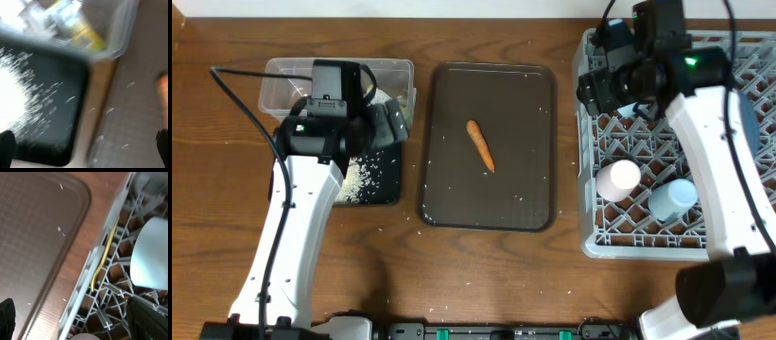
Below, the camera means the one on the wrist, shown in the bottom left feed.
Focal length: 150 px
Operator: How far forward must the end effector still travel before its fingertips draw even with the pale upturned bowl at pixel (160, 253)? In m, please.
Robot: 0.113 m
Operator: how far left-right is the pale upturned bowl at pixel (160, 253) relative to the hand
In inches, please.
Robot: right by 4.9 in
